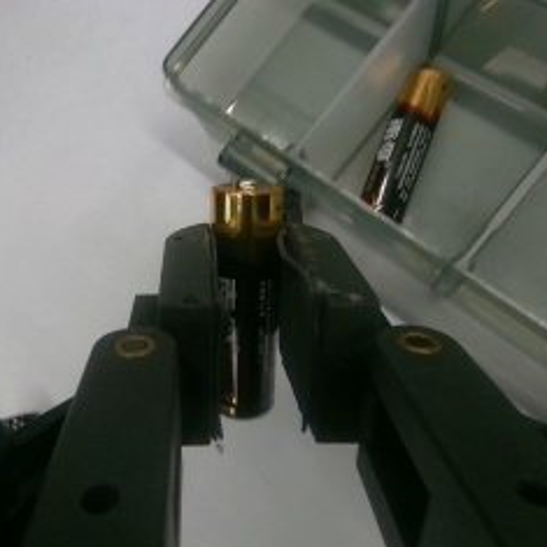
Can I get the width of the gold-topped battery at <424, 98>?
1.4 cm
Work out how far the gold-topped battery at <424, 98> is from the camera's viewpoint.
[A] 14.9 cm
[B] 30.7 cm
[A]
Compare the depth of the box at <541, 259> and the black-and-gold battery at <247, 203>. Which is farther?
[A] the box
[B] the black-and-gold battery
[A]
